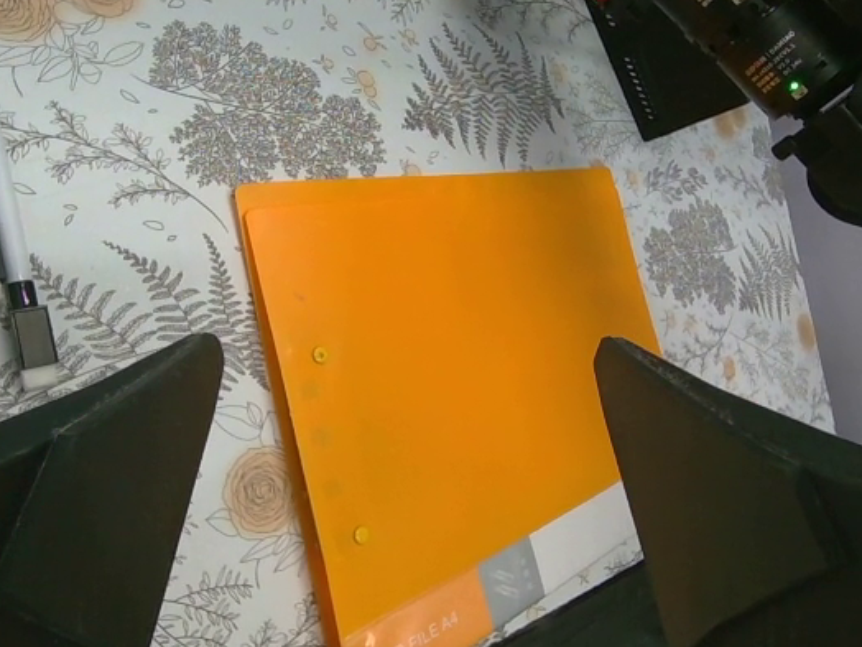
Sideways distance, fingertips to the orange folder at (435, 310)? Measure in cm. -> right: 1.3 cm
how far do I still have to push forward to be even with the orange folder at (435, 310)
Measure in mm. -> ~134 mm
